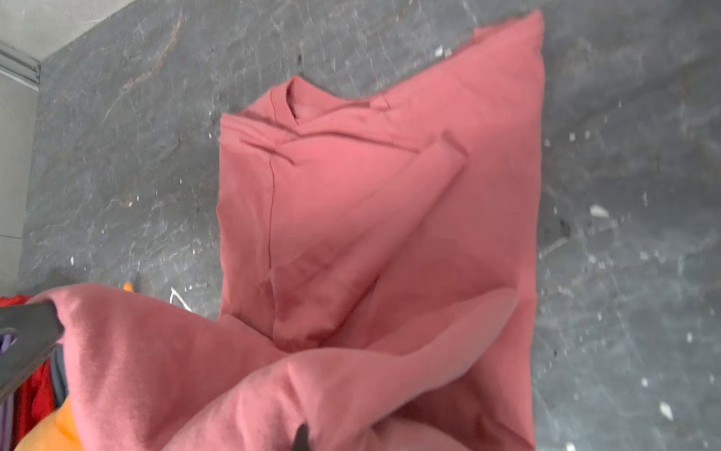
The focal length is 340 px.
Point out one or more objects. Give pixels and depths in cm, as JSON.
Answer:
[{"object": "cloth", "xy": [383, 197], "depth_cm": 25.1}]

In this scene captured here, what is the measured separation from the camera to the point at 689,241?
202mm

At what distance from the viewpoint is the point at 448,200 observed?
0.241 meters

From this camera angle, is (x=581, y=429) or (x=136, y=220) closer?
(x=581, y=429)

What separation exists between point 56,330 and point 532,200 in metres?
0.266

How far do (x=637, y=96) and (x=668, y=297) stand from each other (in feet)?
0.361

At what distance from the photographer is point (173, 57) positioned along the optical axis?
0.392 m

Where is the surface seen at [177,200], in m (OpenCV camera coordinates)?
(-0.201, -0.025, 0.349)

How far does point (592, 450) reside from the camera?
19.7 centimetres

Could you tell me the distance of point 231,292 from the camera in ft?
0.936

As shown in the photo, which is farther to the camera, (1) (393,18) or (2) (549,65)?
(1) (393,18)

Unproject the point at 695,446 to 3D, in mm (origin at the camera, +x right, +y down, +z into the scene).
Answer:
(169, 106, 185)

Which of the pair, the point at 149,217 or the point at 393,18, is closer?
the point at 393,18

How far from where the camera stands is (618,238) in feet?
0.698

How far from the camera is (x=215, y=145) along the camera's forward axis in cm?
34.2

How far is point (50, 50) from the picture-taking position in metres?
0.534

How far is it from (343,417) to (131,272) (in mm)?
375

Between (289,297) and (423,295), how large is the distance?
10.3cm
